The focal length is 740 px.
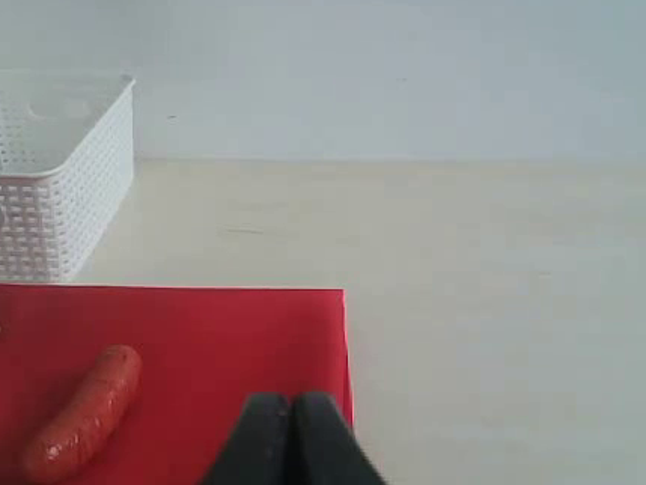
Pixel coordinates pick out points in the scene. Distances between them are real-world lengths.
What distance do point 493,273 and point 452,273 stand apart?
2.9 cm

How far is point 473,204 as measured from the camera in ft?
2.069

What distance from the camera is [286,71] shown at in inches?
25.98

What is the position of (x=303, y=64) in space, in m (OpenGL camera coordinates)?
(-0.017, 0.158, -0.656)

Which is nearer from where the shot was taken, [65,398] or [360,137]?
[65,398]

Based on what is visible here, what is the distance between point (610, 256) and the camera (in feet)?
1.836

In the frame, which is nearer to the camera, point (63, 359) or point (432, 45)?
point (63, 359)

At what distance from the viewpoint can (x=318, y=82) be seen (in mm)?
665

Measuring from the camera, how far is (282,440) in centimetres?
9.8

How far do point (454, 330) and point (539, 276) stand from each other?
0.096 metres

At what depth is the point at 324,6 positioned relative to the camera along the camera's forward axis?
2.070 feet

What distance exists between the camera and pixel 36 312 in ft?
1.506

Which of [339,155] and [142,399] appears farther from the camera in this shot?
[339,155]

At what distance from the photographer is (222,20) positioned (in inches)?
25.02

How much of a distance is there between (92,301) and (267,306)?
112 millimetres

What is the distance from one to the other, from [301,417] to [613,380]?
0.377m

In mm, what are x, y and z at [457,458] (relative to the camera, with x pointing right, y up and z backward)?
(67, -109, -380)

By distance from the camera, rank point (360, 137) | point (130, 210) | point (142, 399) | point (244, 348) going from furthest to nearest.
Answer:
point (360, 137)
point (130, 210)
point (244, 348)
point (142, 399)

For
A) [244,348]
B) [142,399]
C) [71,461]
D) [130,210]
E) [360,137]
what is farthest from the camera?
[360,137]

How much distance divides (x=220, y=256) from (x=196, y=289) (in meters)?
0.069

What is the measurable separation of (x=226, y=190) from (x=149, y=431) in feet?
0.980

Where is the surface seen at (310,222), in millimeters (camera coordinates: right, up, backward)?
(-10, 16, -595)

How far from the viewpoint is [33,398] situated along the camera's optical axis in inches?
15.70
